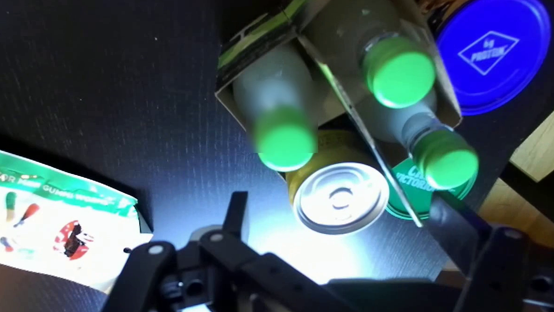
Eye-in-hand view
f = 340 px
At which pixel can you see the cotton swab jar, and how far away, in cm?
I can't spot any cotton swab jar.
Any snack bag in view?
yes
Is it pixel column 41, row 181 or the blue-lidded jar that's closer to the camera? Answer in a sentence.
The blue-lidded jar is closest.
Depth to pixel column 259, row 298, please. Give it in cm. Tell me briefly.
8.8 cm from the camera.
